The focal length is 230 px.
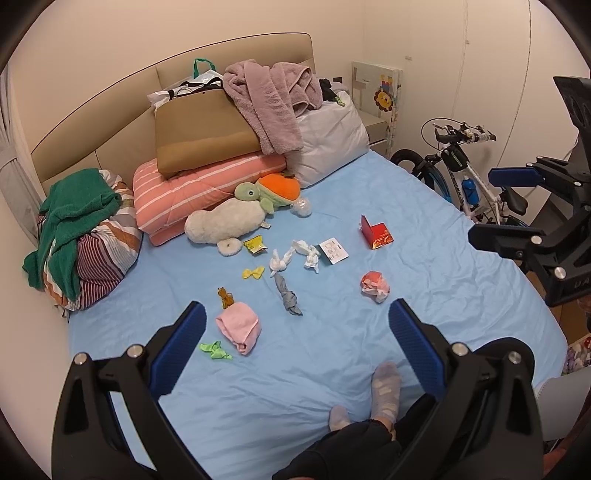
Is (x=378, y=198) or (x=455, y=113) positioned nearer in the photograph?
(x=378, y=198)

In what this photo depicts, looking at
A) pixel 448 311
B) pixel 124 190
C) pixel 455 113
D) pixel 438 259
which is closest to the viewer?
pixel 448 311

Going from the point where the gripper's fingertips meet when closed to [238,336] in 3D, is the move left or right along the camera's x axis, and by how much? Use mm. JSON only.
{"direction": "left", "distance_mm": 138}

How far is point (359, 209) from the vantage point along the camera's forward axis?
0.832 m

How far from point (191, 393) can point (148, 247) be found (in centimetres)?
60.1

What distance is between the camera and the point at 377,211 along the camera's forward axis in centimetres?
82.0

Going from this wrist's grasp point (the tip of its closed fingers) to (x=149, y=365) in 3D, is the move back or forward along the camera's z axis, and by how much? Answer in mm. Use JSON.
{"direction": "back", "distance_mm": 67}

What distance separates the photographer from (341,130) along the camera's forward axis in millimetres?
871

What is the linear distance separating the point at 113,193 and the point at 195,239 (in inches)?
17.21

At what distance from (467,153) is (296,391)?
1.559 metres

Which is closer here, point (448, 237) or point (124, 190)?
point (448, 237)

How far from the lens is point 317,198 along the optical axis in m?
0.882

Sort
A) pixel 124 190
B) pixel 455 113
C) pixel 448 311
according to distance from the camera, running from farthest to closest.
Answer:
1. pixel 455 113
2. pixel 124 190
3. pixel 448 311

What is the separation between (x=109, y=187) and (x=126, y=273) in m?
0.387

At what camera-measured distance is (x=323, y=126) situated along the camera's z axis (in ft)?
2.685

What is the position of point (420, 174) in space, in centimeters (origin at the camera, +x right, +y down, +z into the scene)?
(74.2, -39.4, 117.3)

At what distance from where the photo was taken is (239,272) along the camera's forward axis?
0.692m

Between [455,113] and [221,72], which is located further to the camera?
[455,113]

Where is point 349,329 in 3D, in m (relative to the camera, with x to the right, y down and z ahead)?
(0.141, 0.239, 0.558)

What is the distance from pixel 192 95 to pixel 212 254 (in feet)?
2.090

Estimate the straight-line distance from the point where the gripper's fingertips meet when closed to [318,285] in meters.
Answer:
0.533

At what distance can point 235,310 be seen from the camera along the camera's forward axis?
548mm

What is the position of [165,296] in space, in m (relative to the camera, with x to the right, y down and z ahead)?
(-0.440, 0.189, 0.650)

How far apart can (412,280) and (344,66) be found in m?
1.579

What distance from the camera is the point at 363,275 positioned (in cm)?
65.9

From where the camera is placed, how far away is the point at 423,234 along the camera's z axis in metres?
0.738

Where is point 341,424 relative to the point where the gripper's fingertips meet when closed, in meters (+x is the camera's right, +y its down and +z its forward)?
(0.104, 0.394, 0.260)
